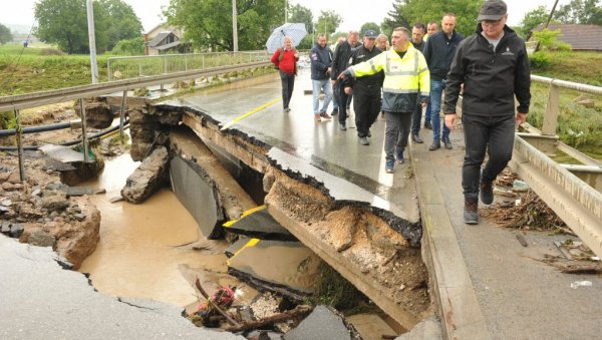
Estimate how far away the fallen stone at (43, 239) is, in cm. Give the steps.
Edge pixels: (28, 235), (56, 242)
Actual span ≈ 37.2 cm
Span in the image = √((56 − 28)² + (242 − 235)²) = 29 px
Focal length ≈ 530 px
Depth = focal length × actual span / span in the image = 530 × 37.2 / 29 = 679.9 cm
